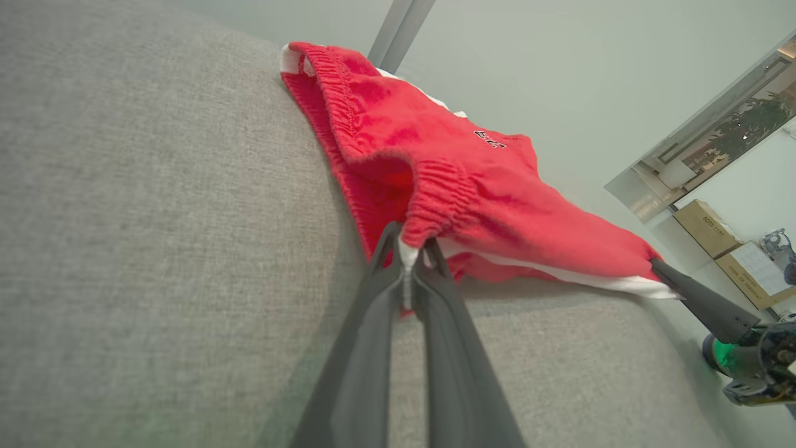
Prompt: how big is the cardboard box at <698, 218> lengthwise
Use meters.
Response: around 0.49 metres

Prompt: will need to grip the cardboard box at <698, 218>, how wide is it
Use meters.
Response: around 0.25 metres

